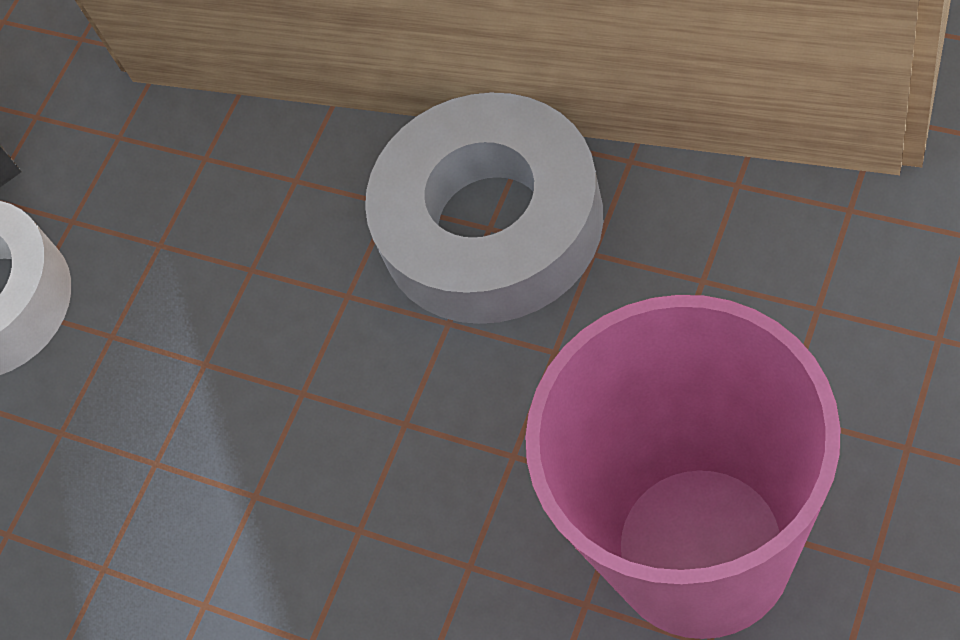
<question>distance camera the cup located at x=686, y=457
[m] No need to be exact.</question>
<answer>0.39 meters.</answer>
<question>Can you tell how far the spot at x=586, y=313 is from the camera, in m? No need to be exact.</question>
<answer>0.42 meters.</answer>
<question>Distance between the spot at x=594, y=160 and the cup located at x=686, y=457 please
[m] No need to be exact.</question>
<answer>0.10 meters.</answer>
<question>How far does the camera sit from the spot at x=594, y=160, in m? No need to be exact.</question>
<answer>0.45 meters.</answer>
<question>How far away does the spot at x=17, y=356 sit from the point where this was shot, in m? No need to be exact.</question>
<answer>0.45 meters.</answer>
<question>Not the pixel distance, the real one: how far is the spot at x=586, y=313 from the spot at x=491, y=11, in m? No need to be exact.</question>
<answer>0.09 meters.</answer>
